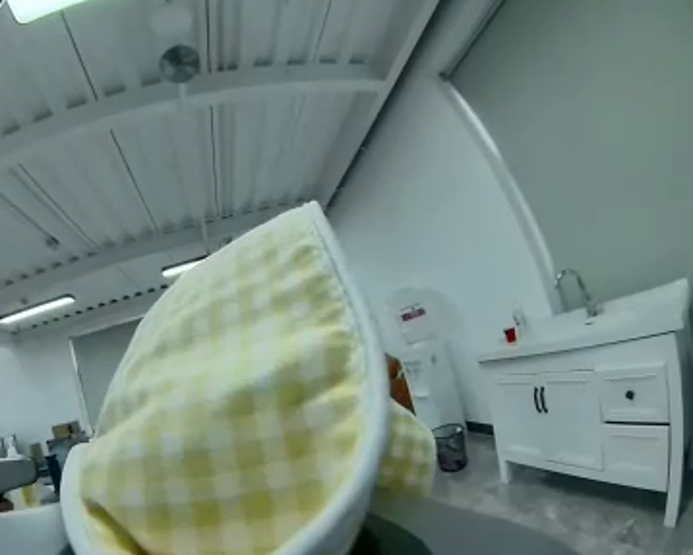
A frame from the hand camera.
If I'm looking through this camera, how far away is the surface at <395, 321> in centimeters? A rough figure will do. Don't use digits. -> two hundred fifty-five centimetres
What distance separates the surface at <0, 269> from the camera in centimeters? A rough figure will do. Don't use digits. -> one hundred seventy-nine centimetres
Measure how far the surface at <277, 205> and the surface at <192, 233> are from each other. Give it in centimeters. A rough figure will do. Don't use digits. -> one hundred eleven centimetres
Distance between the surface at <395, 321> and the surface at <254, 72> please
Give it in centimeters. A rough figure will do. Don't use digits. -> two hundred fifteen centimetres
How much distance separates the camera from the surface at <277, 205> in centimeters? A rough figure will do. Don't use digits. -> three hundred sixty-one centimetres
